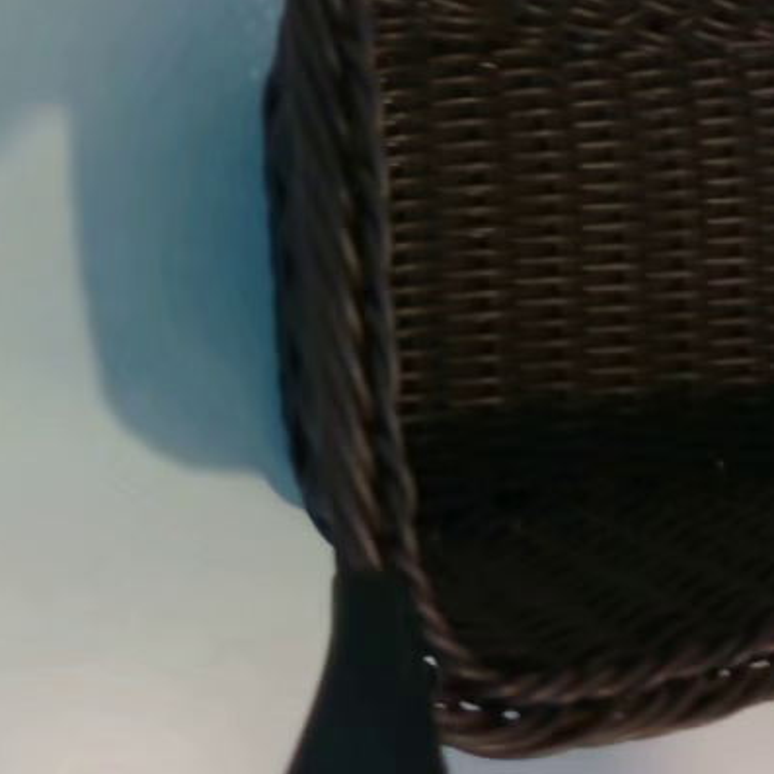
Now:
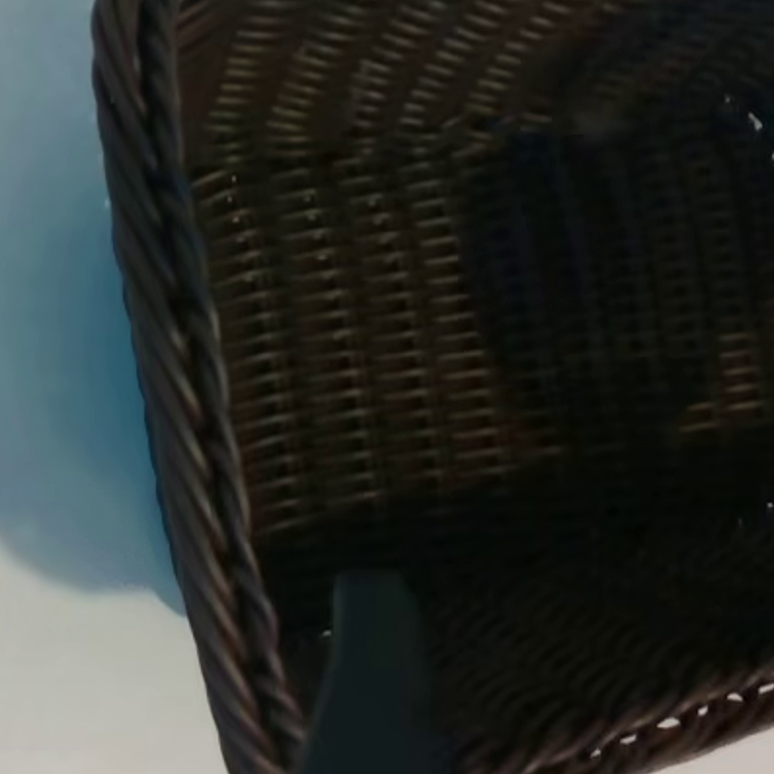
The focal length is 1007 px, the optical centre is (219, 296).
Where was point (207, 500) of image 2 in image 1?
[358, 364]
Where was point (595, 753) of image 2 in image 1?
[724, 673]
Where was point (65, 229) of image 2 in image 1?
[210, 95]
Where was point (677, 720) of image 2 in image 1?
out of view
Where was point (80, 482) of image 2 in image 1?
[203, 354]
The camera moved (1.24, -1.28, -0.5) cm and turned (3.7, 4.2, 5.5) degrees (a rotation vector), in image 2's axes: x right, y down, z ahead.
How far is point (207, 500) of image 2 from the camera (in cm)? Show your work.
Match in image 1: (358, 364)
Lens distortion: small
Without the rotation = (358, 364) rotated by (-3.7, -4.2, -5.5) degrees = (293, 419)
Shift in x = 293 - 207 = 86 px
Pixels from centre = 293 - 219 = 74 px
Depth = (focal length * move right - pixels from centre * move ahead) / shift = (1007 * 1.24 - 74 * (-0.5)) / 86 = (1248.68 - (-37)) / 86 = 1285.68 / 86 = 14.9 cm
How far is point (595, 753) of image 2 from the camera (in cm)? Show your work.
Match in image 1: (724, 673)
Lens distortion: small
Without the rotation = (724, 673) rotated by (-3.7, -4.2, -5.5) degrees = (682, 688)
Shift in x = 682 - 595 = 87 px
Pixels from centre = 682 - 219 = 463 px
Depth = (focal length * move right - pixels from centre * move ahead) / shift = (1007 * 1.24 - 463 * (-0.5)) / 87 = (1248.68 - (-231.5)) / 87 = 1480.18 / 87 = 17.0 cm
